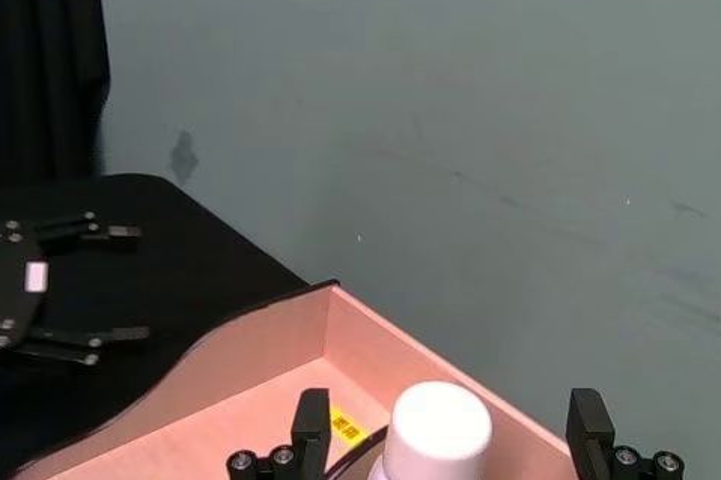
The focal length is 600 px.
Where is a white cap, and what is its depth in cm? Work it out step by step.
Location: (441, 426)
Opposite edges: (389, 432), (483, 454)
Apparent span = sqrt((483 - 389)^2 + (454 - 432)^2) = 97 px
True span: about 3.2 cm
Depth = focal length * true span / apparent span = 600 * 3.2 / 97 = 19.8 cm
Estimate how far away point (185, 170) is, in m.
0.791
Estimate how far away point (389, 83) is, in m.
0.509
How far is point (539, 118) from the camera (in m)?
0.418
